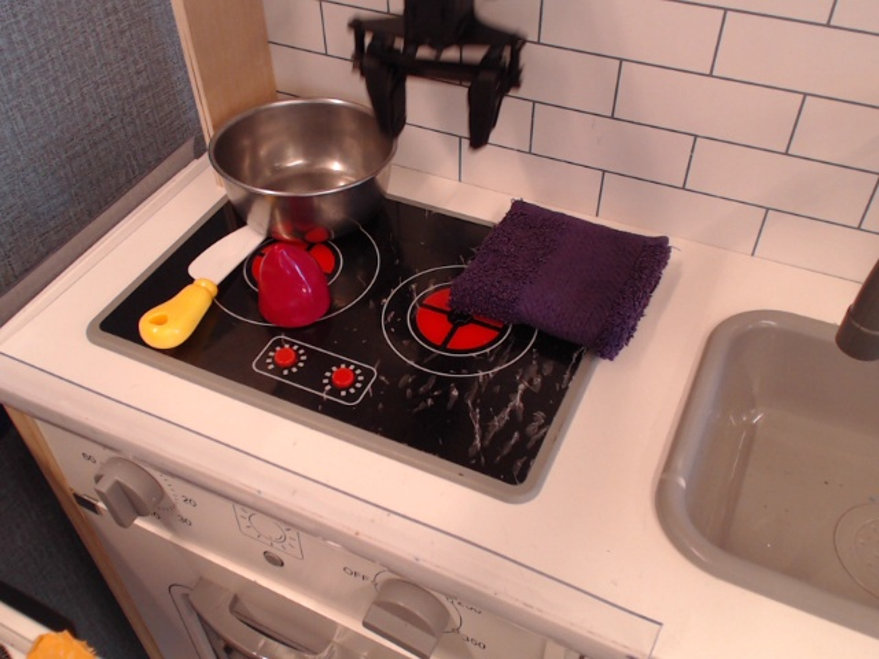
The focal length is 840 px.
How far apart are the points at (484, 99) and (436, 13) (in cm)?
5.5
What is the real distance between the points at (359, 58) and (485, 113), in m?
0.08
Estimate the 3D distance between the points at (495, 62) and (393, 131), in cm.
8.2
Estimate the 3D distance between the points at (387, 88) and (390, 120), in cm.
2.2
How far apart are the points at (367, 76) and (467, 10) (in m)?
0.07
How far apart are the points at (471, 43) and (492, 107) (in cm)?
3.8
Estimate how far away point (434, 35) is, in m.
0.47
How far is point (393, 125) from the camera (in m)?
0.52
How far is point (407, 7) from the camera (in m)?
0.46
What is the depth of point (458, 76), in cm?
48.5
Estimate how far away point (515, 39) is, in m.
0.47
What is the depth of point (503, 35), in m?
0.47
